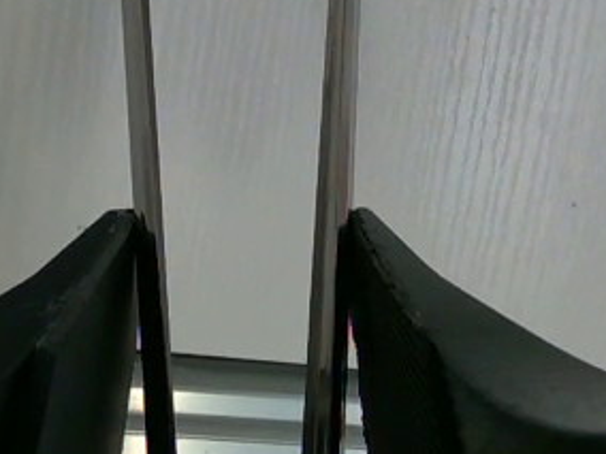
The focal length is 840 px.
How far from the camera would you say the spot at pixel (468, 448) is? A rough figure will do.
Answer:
72mm
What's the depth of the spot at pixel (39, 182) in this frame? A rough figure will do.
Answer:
261mm
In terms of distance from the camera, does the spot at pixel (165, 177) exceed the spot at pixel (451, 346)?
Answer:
yes
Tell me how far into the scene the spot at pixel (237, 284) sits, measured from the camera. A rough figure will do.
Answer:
284mm
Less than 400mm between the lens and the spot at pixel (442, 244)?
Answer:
yes
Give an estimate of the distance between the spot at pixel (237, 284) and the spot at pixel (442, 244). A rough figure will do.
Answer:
70mm
